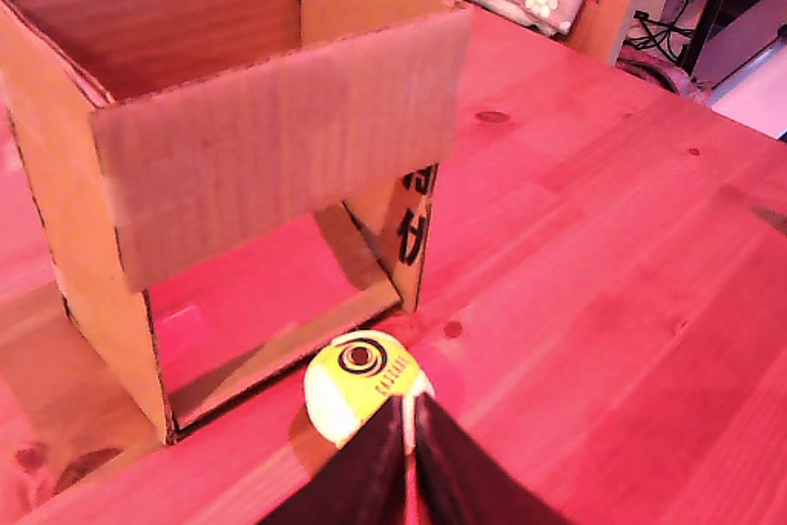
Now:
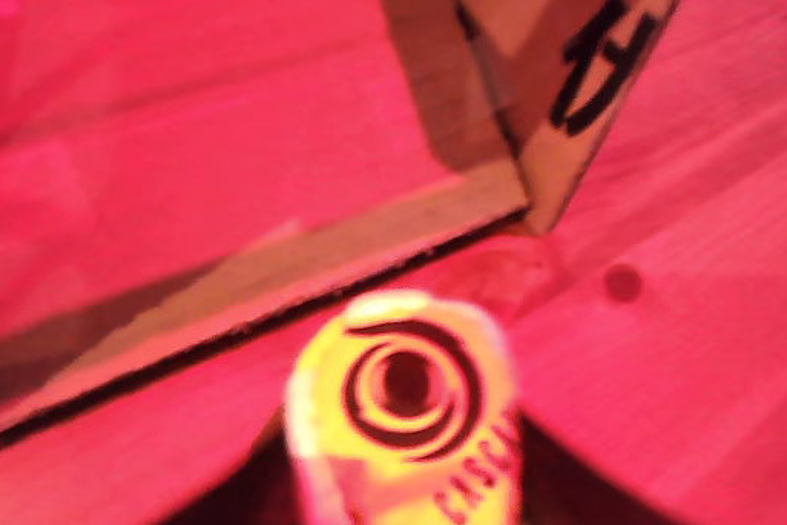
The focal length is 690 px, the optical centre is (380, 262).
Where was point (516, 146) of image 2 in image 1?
[389, 273]
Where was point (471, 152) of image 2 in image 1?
[368, 279]
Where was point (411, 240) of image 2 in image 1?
[347, 323]
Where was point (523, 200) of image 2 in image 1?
[398, 297]
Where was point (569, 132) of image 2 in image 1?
[408, 264]
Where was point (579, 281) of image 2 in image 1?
[431, 331]
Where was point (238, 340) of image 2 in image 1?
[276, 379]
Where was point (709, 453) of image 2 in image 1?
[495, 394]
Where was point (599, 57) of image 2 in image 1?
[409, 233]
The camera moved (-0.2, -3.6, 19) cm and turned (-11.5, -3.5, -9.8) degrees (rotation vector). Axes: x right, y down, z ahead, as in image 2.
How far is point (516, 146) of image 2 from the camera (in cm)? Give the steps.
Match in image 1: (389, 273)
Lens distortion: small
Corrected for the turn = (389, 273) rotated by (11.5, 3.5, 9.8) degrees = (442, 139)
Parallax in x = 442 - 516 = -74 px
Pixels from centre = 442 - 380 = 62 px
Depth = (focal length × move right - pixels from centre × move ahead) / parallax = (690 × (-0.2) - 62 × 19) / (-74) = (-138 - 1178) / (-74) = -1316 / (-74) = 17.8 cm
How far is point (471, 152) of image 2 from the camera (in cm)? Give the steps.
Match in image 1: (368, 279)
Lens distortion: small
Corrected for the turn = (368, 279) rotated by (11.5, 3.5, 9.8) degrees = (419, 141)
Parallax in x = 419 - 471 = -52 px
Pixels from centre = 419 - 380 = 39 px
Depth = (focal length × move right - pixels from centre × move ahead) / parallax = (690 × (-0.2) - 39 × 19) / (-52) = (-138 - 741) / (-52) = -879 / (-52) = 16.9 cm
